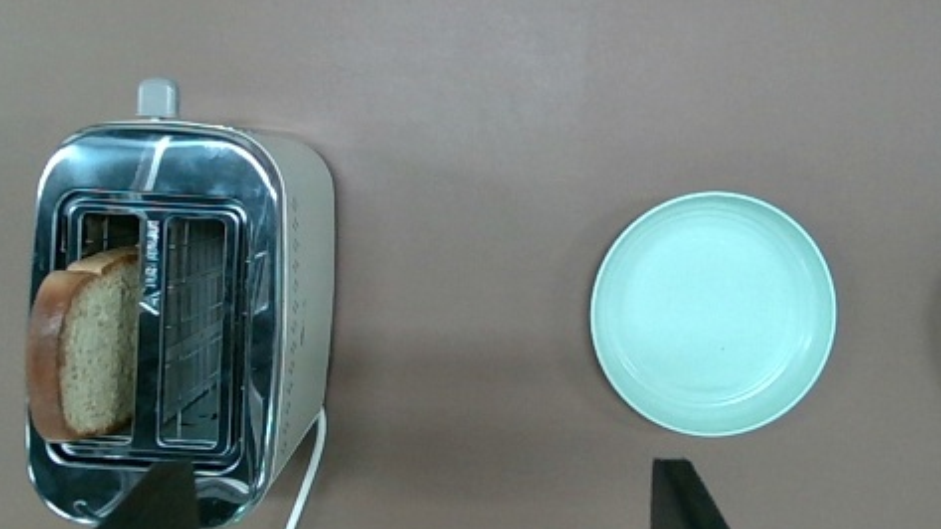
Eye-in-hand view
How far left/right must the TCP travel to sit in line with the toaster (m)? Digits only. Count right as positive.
-0.140
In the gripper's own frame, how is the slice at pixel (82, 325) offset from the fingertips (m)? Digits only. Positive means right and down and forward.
(-0.212, 0.041, 0.264)
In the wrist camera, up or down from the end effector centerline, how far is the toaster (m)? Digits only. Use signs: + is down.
-0.023
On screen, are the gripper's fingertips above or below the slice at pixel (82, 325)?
below
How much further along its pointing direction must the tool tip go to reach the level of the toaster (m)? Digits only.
0.296
